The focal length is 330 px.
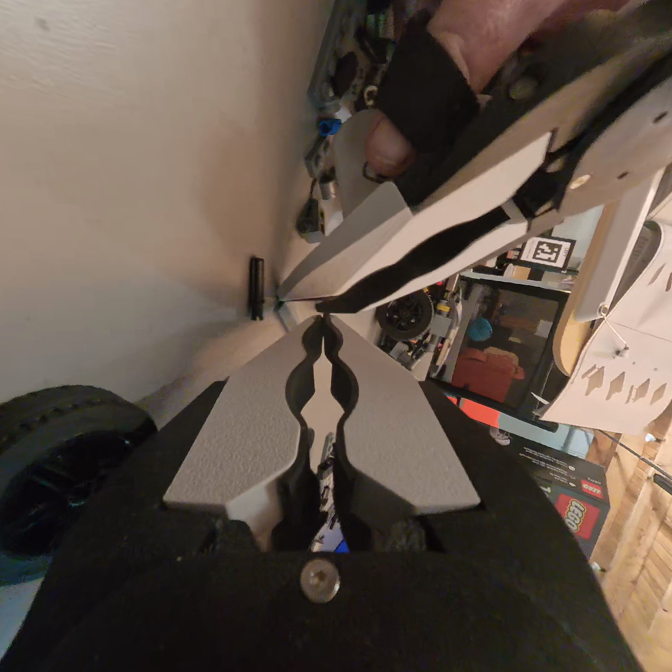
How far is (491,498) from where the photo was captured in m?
0.065

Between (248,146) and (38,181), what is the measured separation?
0.061 m

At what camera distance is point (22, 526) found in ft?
0.211

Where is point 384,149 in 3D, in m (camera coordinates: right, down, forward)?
(0.015, -0.061, 0.114)

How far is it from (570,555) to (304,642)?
0.152 ft

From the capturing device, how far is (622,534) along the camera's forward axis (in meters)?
4.759

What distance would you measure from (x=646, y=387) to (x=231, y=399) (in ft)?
1.836

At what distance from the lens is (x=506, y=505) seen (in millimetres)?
64

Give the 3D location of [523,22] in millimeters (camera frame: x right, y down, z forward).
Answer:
(53, -89, 102)

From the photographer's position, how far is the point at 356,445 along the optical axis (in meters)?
0.075

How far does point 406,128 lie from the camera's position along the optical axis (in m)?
0.109

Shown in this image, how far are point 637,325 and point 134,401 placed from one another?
519 millimetres

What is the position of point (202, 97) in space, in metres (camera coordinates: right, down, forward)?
(-0.036, -0.063, 0.091)

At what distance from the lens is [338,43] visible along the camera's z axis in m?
0.130

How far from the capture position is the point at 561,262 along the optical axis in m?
2.387

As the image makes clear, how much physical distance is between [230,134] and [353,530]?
0.319 meters

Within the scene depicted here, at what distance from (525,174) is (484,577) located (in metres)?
0.113

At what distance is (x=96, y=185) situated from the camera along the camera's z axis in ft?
0.242
